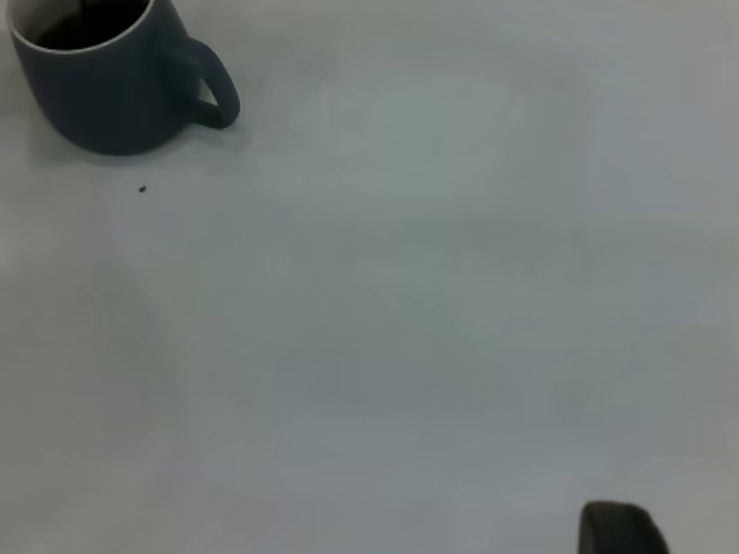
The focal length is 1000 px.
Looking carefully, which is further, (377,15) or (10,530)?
(377,15)

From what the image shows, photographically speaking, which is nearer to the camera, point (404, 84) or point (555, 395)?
point (555, 395)

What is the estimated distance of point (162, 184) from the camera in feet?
1.706

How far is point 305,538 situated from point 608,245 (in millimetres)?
203

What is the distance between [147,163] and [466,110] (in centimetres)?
17.0

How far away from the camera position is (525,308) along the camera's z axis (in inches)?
18.75

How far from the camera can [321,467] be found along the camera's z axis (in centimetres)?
44.1

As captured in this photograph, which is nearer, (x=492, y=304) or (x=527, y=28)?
(x=492, y=304)

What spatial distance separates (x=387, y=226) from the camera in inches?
19.78

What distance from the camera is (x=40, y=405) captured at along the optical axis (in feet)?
1.518

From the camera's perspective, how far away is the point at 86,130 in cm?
50.6

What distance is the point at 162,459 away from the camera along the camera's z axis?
0.447 meters

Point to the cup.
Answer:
(114, 92)

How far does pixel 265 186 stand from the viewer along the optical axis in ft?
1.697

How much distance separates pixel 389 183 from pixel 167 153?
118 millimetres

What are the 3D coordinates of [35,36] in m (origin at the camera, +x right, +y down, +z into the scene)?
(-0.161, -0.116, 0.493)

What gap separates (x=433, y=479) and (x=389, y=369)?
5.7cm

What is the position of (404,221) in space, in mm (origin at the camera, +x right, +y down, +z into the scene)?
(17, -28, 503)
